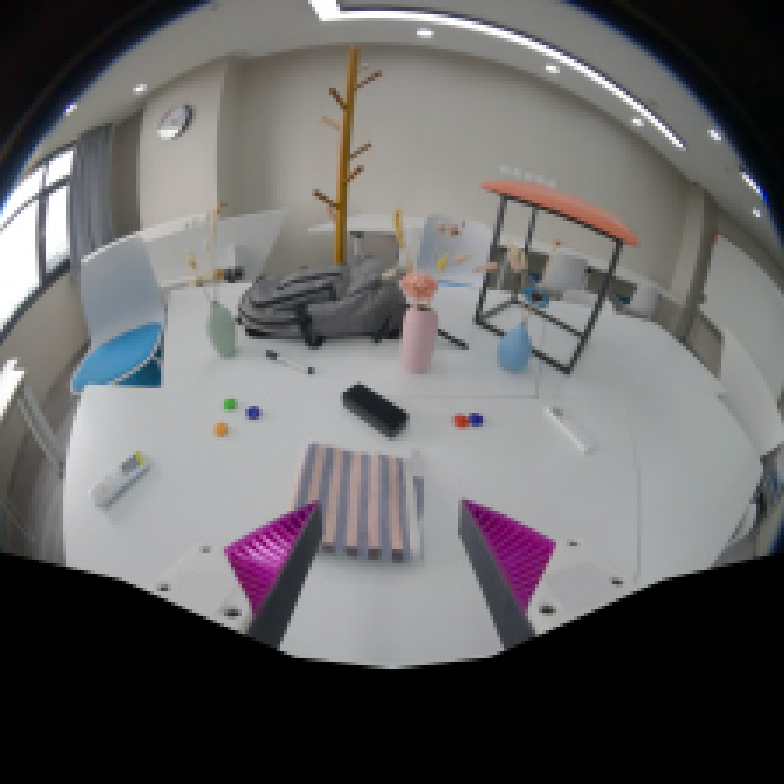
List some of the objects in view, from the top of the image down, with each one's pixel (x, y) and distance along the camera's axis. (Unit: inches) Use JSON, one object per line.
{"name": "blue chair", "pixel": [467, 243], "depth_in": 60.1}
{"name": "gray backpack", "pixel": [355, 299], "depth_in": 28.7}
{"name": "pink vase", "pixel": [421, 323], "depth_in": 24.6}
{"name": "green vase", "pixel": [218, 327], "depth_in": 24.9}
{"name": "blue vase", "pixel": [516, 348], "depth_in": 27.9}
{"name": "white remote control", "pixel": [558, 414], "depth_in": 24.5}
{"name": "striped cloth", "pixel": [369, 502], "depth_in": 17.4}

